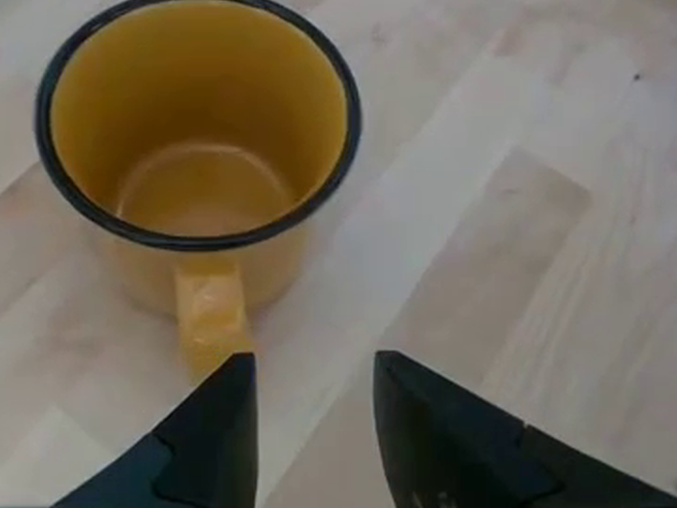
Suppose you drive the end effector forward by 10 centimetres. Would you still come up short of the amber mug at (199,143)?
Yes

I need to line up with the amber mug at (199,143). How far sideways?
That's 1.5 inches to the left.

